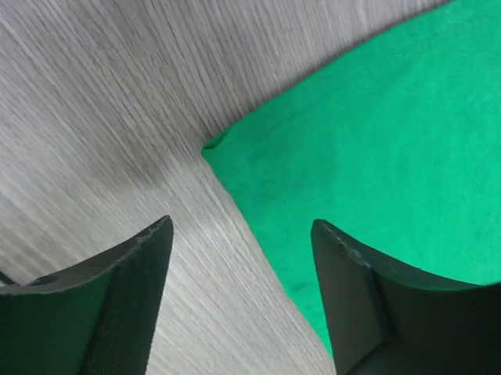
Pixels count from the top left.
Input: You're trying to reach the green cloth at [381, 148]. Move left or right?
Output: Right.
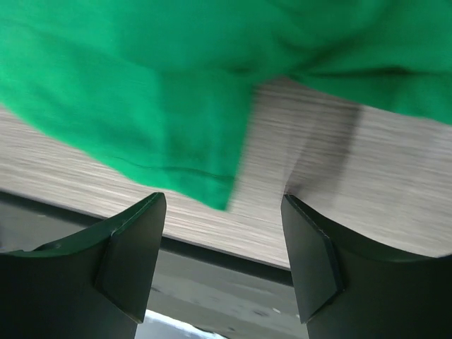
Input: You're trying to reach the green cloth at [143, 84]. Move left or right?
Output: Left.
